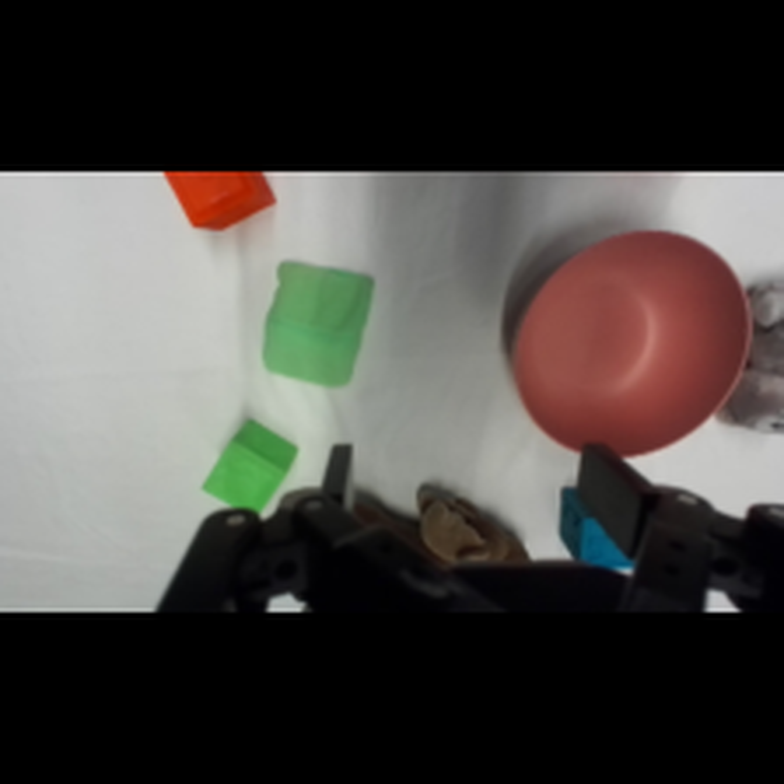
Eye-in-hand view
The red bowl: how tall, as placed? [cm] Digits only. 6.2
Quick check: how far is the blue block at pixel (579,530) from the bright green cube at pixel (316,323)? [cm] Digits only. 29.6
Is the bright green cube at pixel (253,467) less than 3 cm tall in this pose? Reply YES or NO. NO
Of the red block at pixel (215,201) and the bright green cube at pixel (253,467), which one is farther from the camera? bright green cube
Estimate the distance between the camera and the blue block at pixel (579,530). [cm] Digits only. 38.4
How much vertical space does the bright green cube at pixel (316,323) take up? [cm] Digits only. 4.1
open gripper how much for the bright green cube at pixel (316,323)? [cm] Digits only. 7.5
